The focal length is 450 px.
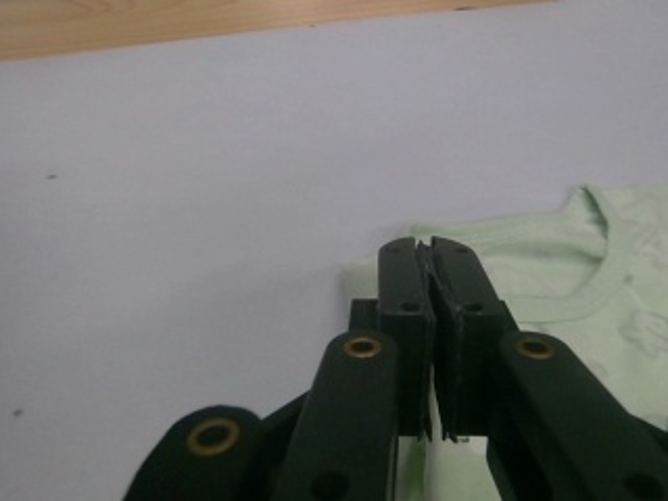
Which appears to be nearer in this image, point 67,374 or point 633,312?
point 67,374

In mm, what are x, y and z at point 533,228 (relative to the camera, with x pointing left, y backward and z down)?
(-90, -196, -10)

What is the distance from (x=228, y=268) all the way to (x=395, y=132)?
4.40 inches

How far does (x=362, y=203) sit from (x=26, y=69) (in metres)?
0.176

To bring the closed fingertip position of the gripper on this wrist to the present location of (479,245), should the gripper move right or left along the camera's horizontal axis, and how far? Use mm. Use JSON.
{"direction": "right", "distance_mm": 42}

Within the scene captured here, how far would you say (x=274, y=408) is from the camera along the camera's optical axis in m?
0.148

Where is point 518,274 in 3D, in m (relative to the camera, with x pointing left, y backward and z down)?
(-0.078, -0.185, 0.010)

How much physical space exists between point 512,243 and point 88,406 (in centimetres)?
16.7

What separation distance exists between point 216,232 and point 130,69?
0.114m

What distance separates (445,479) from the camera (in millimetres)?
123

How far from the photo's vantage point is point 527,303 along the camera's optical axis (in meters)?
0.171

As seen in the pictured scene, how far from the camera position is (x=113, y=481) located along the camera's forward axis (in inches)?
5.28

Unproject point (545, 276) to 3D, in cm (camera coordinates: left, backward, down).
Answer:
(-9.0, -18.5, 1.1)

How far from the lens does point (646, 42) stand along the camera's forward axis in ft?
1.035

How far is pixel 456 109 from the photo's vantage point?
246 millimetres

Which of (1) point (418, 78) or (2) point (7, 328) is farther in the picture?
(1) point (418, 78)

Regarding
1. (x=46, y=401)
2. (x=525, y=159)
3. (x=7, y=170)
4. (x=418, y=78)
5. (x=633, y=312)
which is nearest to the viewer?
(x=46, y=401)

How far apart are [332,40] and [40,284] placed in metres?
0.201

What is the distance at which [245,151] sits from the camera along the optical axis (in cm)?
21.3

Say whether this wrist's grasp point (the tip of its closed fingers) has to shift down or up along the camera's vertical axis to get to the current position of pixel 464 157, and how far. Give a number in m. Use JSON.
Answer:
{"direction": "up", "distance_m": 0.055}

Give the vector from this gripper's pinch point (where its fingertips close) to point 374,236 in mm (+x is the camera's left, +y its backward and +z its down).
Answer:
(3, -79, -13)

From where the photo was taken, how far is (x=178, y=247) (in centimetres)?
18.1

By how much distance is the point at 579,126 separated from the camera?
24.9 cm

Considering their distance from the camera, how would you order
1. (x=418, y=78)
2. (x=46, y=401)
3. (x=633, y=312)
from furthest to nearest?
(x=418, y=78) → (x=633, y=312) → (x=46, y=401)

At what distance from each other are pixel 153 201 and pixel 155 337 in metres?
0.061

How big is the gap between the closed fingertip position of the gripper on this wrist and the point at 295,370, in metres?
0.064

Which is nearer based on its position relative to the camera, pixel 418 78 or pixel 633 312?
pixel 633 312
